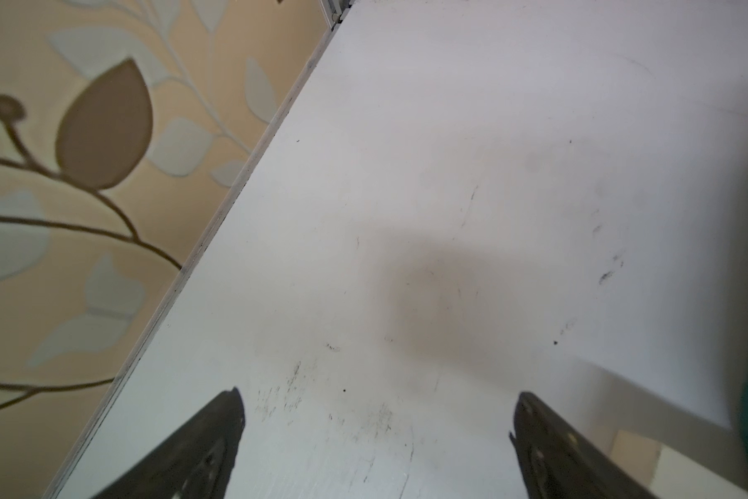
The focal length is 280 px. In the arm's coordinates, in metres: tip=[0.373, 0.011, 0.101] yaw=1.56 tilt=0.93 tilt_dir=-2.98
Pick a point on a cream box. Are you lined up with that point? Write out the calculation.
Cream box: pixel (686, 470)
Going straight down, the gripper lands at: (407, 397)
Error right in the picture ≈ 0.112 m
Error up in the picture ≈ -0.023 m
Picture right, in the arm's axes = (cos(yaw), sin(yaw)) = (cos(1.56), sin(1.56)) = (0.011, 1.000)
Picture up, in the arm's axes = (-sin(yaw), cos(yaw)) = (-1.000, 0.011)
Move = error right * picture right + error up * picture up = 0.112 * (0.011, 1.000) + (-0.023) * (-1.000, 0.011) = (0.024, 0.112) m
Goal = tip + move = (0.373, 0.011) + (0.024, 0.112) = (0.397, 0.123) m
Length of the move = sqrt(0.024^2 + 0.112^2) = 0.115 m
Lined up (within 0.02 m)? 0.115 >= 0.02, so no
